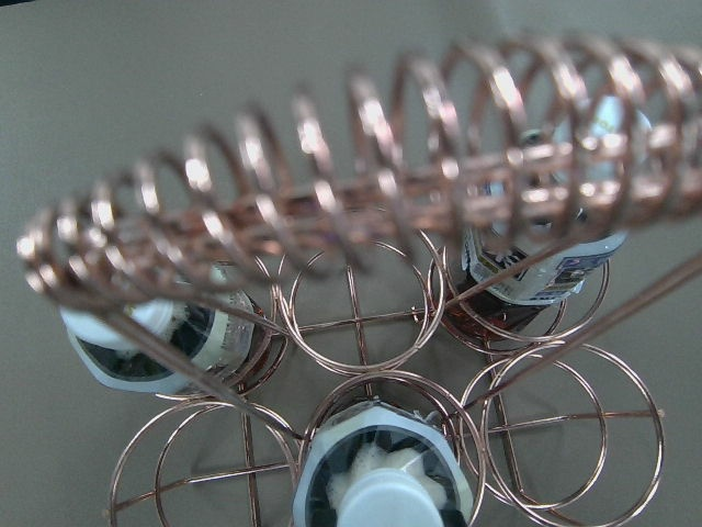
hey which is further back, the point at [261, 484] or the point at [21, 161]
the point at [21, 161]
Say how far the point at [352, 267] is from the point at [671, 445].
9.9 in
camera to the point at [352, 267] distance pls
14.9 in
